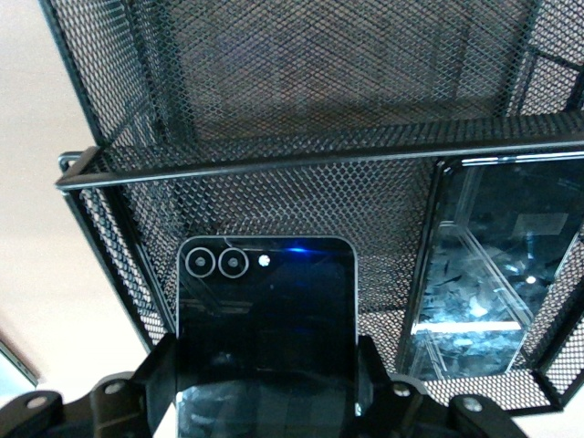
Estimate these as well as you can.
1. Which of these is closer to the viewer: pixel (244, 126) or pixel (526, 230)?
pixel (526, 230)
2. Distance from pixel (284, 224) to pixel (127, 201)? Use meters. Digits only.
0.069
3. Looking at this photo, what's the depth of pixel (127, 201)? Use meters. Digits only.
0.142
